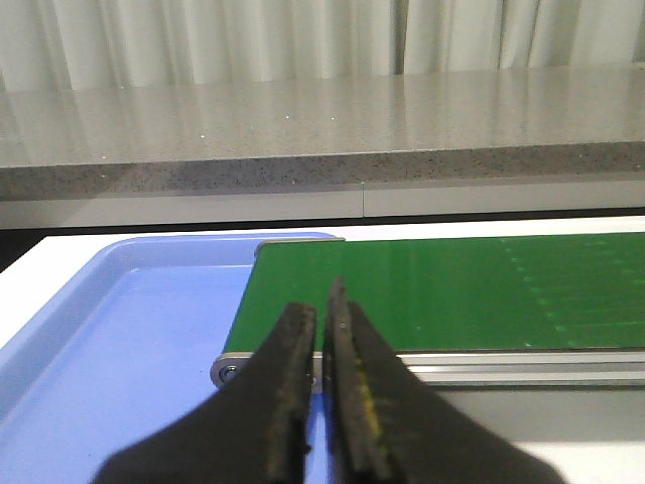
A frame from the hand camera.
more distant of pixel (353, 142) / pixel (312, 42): pixel (312, 42)
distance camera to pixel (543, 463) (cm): 6
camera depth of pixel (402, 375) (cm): 8
